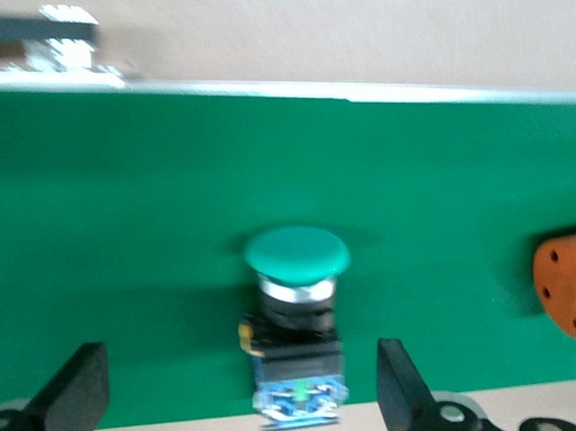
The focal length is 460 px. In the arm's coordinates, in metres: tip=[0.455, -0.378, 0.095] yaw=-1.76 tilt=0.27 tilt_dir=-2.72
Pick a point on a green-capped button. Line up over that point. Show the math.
Green-capped button: pixel (297, 322)
Going straight down, the gripper lands at: (237, 301)
Error right in the picture ≈ 0.024 m
Error up in the picture ≈ -0.008 m
Picture right, in the arm's axes = (cos(yaw), sin(yaw)) = (cos(-1.76), sin(-1.76)) = (-0.188, -0.982)
Picture up, in the arm's axes = (-sin(yaw), cos(yaw)) = (0.982, -0.188)
Move = error right × picture right + error up × picture up = 0.024 × (-0.188, -0.982) + (-0.008) × (0.982, -0.188) = (-0.012, -0.022) m
Target = tip + move = (0.455, -0.378) + (-0.012, -0.022) = (0.443, -0.400) m
Distance to move = √((-0.012)² + (-0.022)²) = 0.025 m
Lined up already (within 0.02 m)? 0.025 ≥ 0.02, so no
